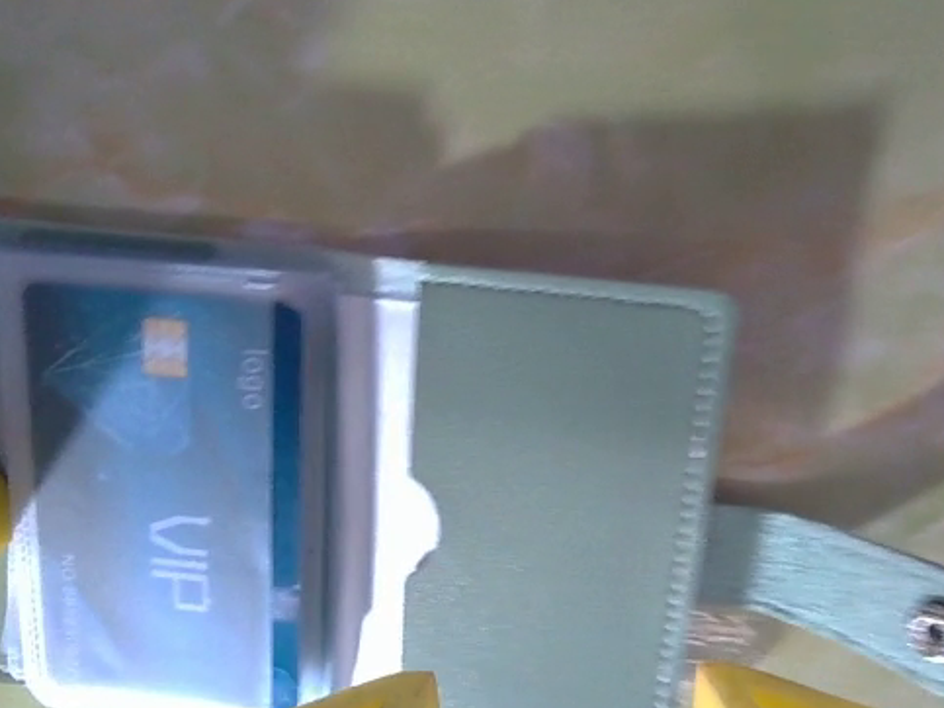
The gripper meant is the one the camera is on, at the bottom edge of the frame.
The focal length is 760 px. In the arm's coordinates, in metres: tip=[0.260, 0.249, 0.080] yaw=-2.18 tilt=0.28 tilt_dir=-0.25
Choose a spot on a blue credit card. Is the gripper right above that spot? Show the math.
Blue credit card: pixel (159, 503)
Where the gripper would land: (594, 535)
Offset right in the picture ≈ -0.087 m
Offset up in the picture ≈ 0.009 m
Picture right, in the arm's axes = (cos(yaw), sin(yaw)) = (cos(-2.18), sin(-2.18)) = (-0.572, -0.820)
Picture up, in the arm's axes = (-sin(yaw), cos(yaw)) = (0.820, -0.572)
Move = offset right * picture right + offset up * picture up = -0.087 * (-0.572, -0.820) + 0.009 * (0.820, -0.572) = (0.057, 0.066) m
New position = tip + move = (0.260, 0.249) + (0.057, 0.066) = (0.317, 0.315) m
Distance to move = sqrt(0.057^2 + 0.066^2) = 0.087 m
Lined up (within 0.02 m)? 0.087 >= 0.02, so no
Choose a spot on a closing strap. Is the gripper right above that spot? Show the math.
Closing strap: pixel (860, 591)
Where the gripper would land: (594, 535)
Offset right in the picture ≈ 0.054 m
Offset up in the picture ≈ -0.014 m
Picture right, in the arm's axes = (cos(yaw), sin(yaw)) = (cos(-2.18), sin(-2.18)) = (-0.572, -0.820)
Picture up, in the arm's axes = (-sin(yaw), cos(yaw)) = (0.820, -0.572)
Move = offset right * picture right + offset up * picture up = 0.054 * (-0.572, -0.820) + (-0.014) * (0.820, -0.572) = (-0.042, -0.036) m
New position = tip + move = (0.260, 0.249) + (-0.042, -0.036) = (0.218, 0.213) m
Distance to move = sqrt((-0.042)^2 + (-0.036)^2) = 0.055 m
Lined up (within 0.02 m)? 0.055 >= 0.02, so no
